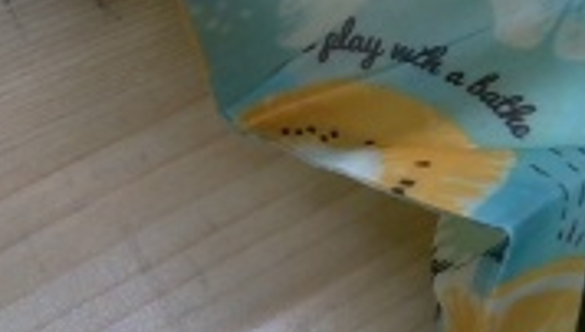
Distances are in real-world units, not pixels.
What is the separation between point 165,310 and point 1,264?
0.035m

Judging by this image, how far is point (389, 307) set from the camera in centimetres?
13.7

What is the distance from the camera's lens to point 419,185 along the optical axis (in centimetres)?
12.0

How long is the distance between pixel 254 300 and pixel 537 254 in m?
0.050

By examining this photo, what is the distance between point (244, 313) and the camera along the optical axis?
0.439 feet

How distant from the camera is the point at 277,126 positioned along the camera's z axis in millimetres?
127

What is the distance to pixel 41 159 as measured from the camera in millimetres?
149

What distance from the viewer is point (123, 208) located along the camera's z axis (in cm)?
14.4

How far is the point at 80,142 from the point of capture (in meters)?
0.152

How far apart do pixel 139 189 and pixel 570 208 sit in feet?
0.263

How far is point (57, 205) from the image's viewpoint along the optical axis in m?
0.143

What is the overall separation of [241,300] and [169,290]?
0.014 m

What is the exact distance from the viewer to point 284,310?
0.444ft

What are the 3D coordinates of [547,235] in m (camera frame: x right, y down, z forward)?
(0.040, 0.011, 0.120)

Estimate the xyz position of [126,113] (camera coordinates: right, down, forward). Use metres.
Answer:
(-0.037, -0.012, 0.157)

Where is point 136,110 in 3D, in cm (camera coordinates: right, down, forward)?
(-3.5, -1.2, 15.8)

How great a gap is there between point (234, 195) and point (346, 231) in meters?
0.024
